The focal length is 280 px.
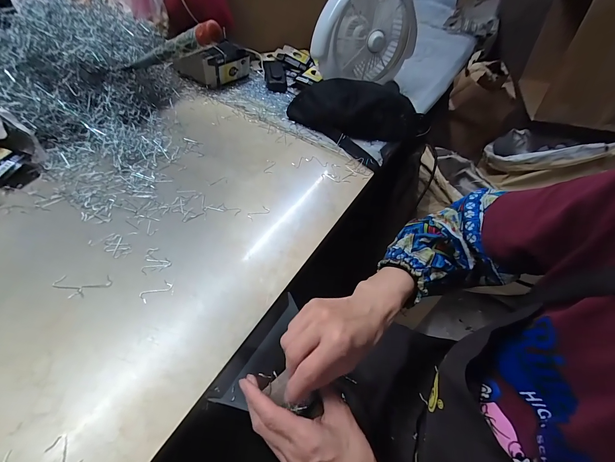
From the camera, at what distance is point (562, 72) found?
74.7 cm

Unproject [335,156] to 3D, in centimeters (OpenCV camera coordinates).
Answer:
(5.5, -14.5, 54.7)

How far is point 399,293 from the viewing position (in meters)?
0.319

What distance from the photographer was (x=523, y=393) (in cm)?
24.3

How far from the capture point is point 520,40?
1.233 metres

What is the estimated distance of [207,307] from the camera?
343mm

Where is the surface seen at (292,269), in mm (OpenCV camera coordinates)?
(-21, 54, 385)

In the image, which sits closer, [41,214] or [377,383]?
[41,214]

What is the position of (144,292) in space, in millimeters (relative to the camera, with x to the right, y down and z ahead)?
(-201, 76, 345)

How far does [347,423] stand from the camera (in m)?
0.273

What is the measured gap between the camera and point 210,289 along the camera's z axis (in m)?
0.358

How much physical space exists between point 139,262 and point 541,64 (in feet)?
4.736

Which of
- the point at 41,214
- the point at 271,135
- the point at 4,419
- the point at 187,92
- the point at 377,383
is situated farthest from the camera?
the point at 187,92

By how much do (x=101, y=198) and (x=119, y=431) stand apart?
0.318 metres

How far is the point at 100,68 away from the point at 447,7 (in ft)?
4.566

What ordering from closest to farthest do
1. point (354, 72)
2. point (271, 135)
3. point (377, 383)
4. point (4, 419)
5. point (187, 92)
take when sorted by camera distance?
1. point (4, 419)
2. point (377, 383)
3. point (271, 135)
4. point (187, 92)
5. point (354, 72)

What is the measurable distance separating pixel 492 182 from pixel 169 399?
1.000 metres

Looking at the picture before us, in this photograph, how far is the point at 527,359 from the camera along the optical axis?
239 mm

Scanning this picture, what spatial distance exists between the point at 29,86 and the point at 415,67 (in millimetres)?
919

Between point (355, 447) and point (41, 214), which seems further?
point (41, 214)

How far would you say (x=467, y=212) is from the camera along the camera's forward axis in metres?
0.358

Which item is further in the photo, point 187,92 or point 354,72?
point 354,72

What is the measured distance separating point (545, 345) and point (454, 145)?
2.794ft
